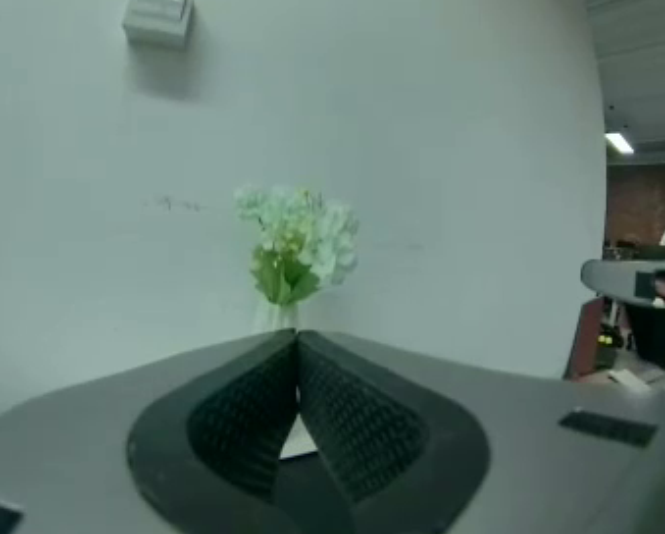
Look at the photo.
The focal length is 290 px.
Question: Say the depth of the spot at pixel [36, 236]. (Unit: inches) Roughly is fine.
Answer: 11

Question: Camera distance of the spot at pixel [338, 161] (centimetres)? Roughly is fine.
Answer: 45

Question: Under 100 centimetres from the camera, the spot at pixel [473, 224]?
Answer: yes

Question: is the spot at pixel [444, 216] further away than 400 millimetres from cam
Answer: yes

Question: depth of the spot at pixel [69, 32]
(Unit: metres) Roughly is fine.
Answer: 0.21

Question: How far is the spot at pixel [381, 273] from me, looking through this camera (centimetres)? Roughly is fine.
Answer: 54

